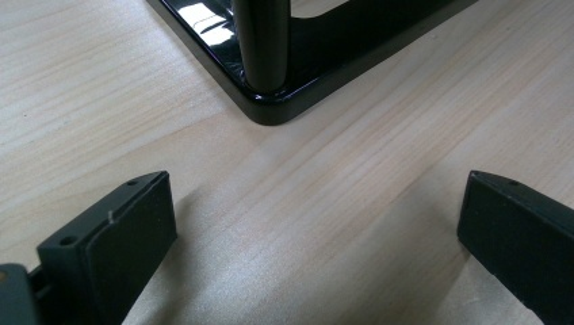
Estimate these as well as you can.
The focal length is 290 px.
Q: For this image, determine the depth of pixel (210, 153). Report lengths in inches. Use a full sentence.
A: The estimated depth of pixel (210, 153) from the camera is 4.3in.
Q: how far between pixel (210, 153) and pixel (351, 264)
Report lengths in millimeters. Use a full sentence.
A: Taking depth into account, pixel (210, 153) and pixel (351, 264) are 63mm apart.
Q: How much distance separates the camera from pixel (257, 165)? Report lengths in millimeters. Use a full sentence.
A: The camera is separated from pixel (257, 165) by 108mm.
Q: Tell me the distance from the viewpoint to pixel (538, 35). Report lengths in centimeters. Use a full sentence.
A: From the viewpoint of this photo, pixel (538, 35) is 13.9cm away.
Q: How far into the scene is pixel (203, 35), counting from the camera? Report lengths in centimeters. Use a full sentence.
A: Pixel (203, 35) sits 12.0cm from the camera.
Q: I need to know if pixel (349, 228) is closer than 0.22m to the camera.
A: Yes
